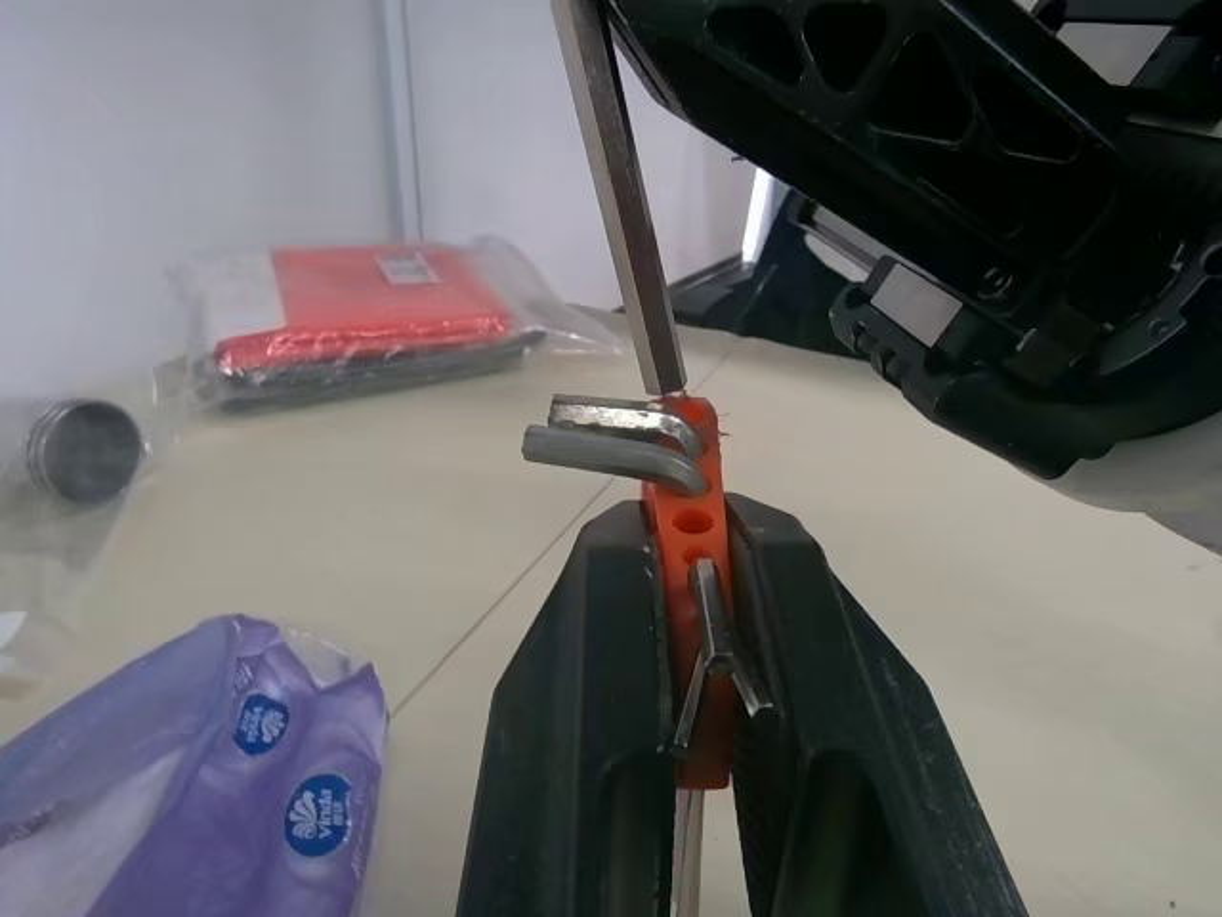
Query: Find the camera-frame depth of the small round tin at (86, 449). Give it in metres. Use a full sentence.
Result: From the lens, the small round tin at (86, 449) is about 0.426 m away.
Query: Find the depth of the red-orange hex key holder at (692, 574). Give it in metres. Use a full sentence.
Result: From the lens, the red-orange hex key holder at (692, 574) is about 0.077 m away.
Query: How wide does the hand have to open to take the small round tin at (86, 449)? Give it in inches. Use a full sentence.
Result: Edge to edge, the small round tin at (86, 449) spans 2.4 in.
